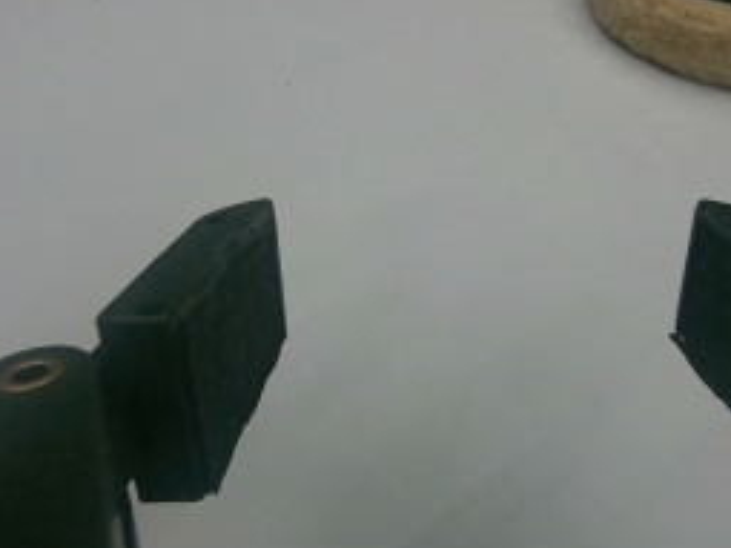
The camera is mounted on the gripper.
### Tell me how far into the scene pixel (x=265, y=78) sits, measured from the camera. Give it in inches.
Its depth is about 10.0 inches.

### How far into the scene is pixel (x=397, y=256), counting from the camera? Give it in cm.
Its depth is about 19.3 centimeters.

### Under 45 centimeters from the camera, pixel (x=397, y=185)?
yes

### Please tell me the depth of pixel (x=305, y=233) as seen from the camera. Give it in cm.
Roughly 20.1 centimeters from the viewpoint.

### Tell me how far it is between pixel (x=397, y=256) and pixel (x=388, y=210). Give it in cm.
Best guess: 2.0 centimeters.

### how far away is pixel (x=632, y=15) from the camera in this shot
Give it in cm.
I'd say 25.4 centimeters.

